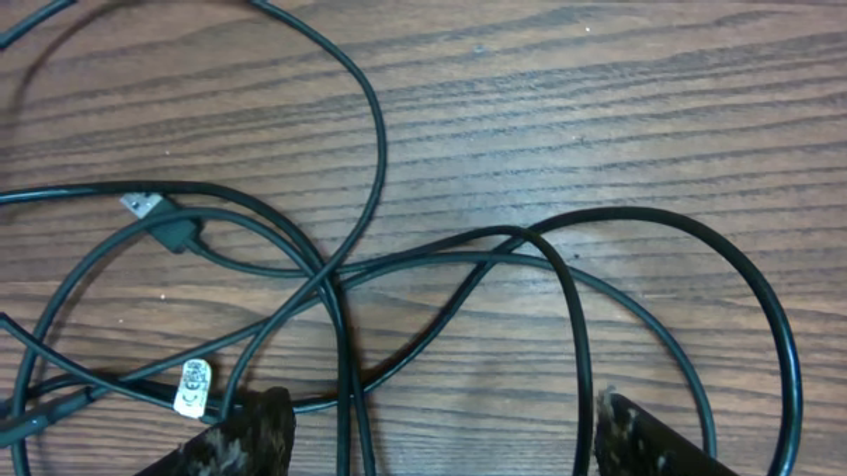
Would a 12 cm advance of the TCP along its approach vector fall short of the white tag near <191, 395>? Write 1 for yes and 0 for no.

0

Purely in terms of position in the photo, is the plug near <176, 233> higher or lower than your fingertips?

higher

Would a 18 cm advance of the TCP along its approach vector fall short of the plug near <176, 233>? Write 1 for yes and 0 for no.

0

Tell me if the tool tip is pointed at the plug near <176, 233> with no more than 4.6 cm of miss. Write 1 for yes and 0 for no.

0

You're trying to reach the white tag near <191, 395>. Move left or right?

left

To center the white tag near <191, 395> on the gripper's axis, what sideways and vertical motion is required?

left 9.6 cm and down 4.9 cm

